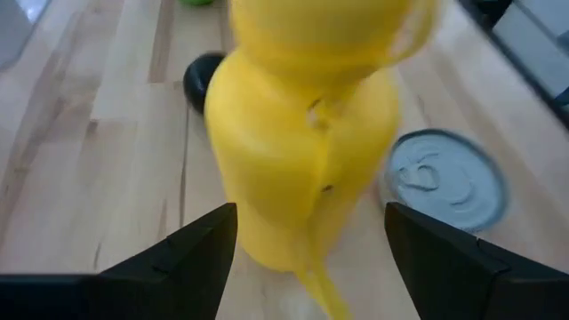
To get the black ball sharp after focusing on the yellow bottle @ (303, 109), would the focus have to move farther out?
Yes
Suppose you skip the yellow bottle @ (303, 109) except when it is farther from the camera than the black ball. Do you skip the yellow bottle @ (303, 109)?
Yes
Would choosing the yellow bottle @ (303, 109) be an error if the request was for whichever of the yellow bottle @ (303, 109) and the black ball is further right in the image?
No
Reading the objects left to right like words in a sentence, does the yellow bottle @ (303, 109) come after or before the black ball?
After
